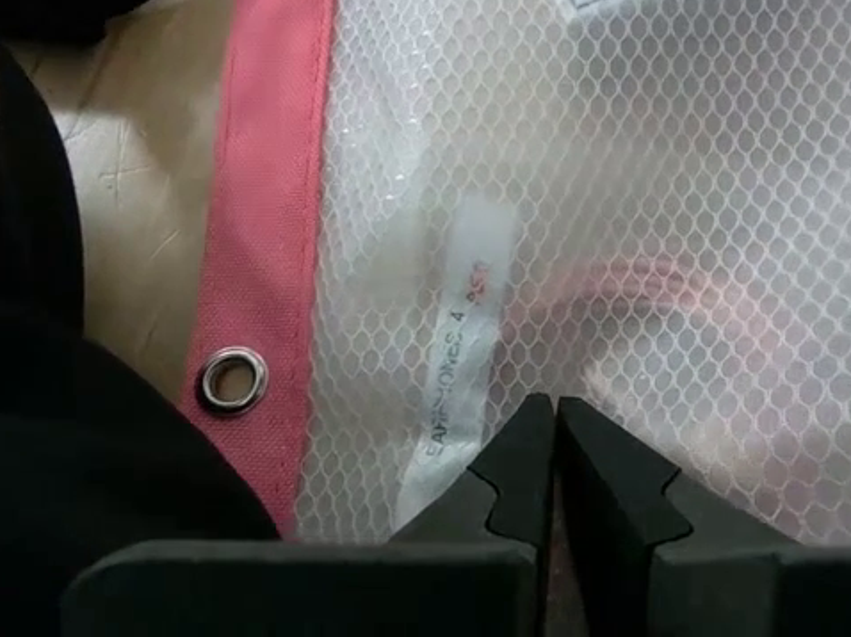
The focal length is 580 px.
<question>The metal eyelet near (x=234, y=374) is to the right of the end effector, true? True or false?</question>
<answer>False</answer>
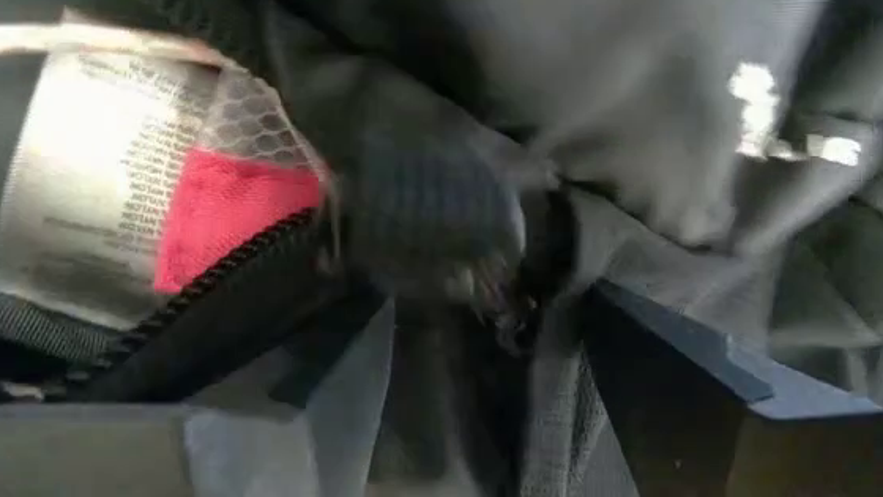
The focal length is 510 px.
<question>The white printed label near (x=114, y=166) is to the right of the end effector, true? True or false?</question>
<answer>False</answer>
